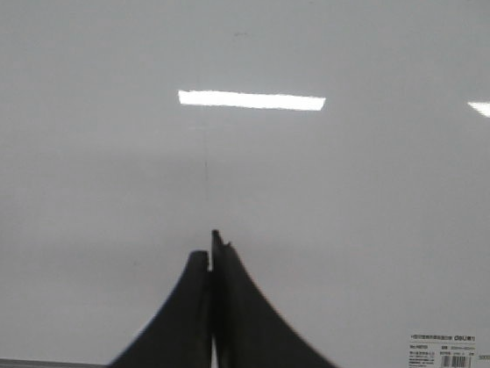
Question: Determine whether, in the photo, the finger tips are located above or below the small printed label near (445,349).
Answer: The finger tips appear above the small printed label near (445,349) in the photo.

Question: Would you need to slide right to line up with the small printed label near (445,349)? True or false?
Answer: true

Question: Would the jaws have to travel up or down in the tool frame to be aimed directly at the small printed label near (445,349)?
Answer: Move the gripper down.

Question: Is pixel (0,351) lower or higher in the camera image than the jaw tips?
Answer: Pixel (0,351) is lower in the camera image.

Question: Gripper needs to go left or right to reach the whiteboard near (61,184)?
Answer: Looks like left.

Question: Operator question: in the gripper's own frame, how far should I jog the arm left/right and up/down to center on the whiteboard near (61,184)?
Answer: It's 111 mm to the left and 55 mm down.

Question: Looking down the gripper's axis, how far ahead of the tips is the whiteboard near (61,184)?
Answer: 194 mm more.

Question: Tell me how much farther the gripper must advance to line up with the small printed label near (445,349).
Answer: That'd be 160 mm.

